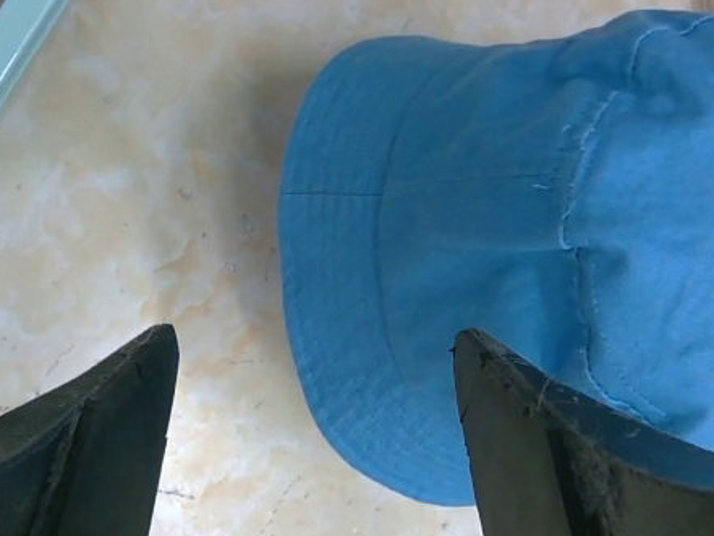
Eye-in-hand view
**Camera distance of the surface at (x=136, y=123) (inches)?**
12.8

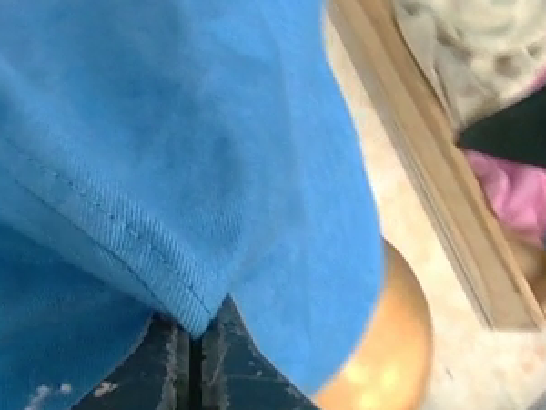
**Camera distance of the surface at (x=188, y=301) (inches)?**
4.6

